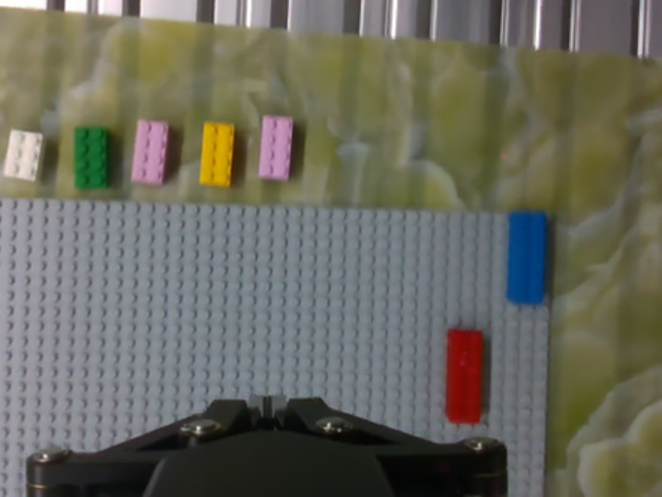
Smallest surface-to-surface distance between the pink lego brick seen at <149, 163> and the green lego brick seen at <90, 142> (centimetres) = 1.2
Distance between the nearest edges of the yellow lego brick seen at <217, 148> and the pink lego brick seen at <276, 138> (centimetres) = 1.4
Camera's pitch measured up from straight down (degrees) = 7
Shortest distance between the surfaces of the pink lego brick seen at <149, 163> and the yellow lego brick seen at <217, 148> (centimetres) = 1.7
